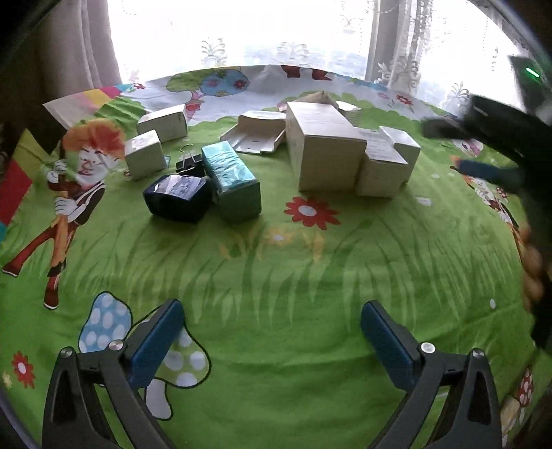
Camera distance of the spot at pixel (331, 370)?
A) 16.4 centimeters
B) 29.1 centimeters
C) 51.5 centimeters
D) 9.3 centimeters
D) 9.3 centimeters
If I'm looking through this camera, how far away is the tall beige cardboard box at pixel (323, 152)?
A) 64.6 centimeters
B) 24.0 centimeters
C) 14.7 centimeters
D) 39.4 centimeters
C) 14.7 centimeters
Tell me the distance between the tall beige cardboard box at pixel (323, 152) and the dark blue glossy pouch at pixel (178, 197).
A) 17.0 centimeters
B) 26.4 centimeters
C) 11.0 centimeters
C) 11.0 centimeters
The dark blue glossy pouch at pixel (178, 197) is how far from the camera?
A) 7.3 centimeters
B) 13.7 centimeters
B) 13.7 centimeters
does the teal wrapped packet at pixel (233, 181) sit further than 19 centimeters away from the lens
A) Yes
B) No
B) No
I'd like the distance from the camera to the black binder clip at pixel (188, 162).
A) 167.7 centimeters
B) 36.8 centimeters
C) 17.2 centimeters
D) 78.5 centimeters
C) 17.2 centimeters
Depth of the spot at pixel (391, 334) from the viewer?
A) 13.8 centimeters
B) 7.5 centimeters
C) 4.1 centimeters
B) 7.5 centimeters
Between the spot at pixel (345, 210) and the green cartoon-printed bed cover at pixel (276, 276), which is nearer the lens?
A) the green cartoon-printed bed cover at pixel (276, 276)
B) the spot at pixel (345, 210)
A) the green cartoon-printed bed cover at pixel (276, 276)
